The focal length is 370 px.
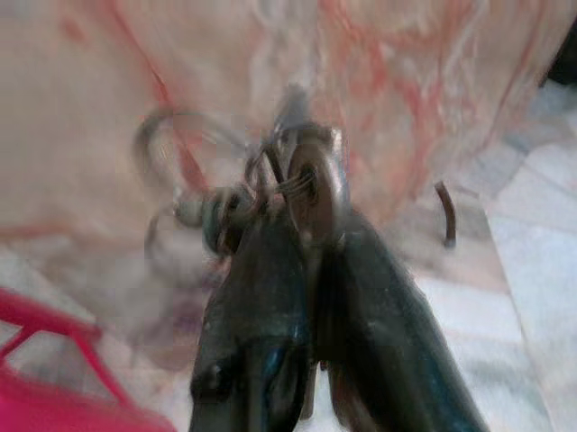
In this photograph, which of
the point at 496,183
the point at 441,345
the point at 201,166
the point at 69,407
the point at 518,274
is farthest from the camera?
the point at 496,183

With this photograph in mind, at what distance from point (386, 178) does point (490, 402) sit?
52.7cm

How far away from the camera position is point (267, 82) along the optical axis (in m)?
0.302

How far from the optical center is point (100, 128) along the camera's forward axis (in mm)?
240

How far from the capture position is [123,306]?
1.211 feet

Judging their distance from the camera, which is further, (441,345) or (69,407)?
(69,407)

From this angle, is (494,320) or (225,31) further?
(494,320)

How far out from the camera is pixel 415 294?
6.2 centimetres

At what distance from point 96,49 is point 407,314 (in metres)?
0.227

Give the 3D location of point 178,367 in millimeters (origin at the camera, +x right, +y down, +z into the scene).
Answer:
(-158, 226, 531)

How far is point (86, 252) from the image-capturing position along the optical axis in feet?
0.983

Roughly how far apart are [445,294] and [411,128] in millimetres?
505

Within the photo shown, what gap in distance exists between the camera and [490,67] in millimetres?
549

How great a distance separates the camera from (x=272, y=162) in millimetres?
90

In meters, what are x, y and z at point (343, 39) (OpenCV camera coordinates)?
(0.052, -0.156, 0.326)

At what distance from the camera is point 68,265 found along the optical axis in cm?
29.8

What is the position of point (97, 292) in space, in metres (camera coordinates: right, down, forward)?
(-0.174, 0.074, 0.336)

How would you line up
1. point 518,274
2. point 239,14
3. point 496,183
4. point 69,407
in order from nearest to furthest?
point 239,14 < point 69,407 < point 518,274 < point 496,183

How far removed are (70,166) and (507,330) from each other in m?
0.895

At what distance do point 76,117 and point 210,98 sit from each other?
0.093 meters

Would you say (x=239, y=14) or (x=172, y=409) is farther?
(x=172, y=409)

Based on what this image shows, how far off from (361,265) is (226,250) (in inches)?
1.68

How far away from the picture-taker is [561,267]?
2.896 ft
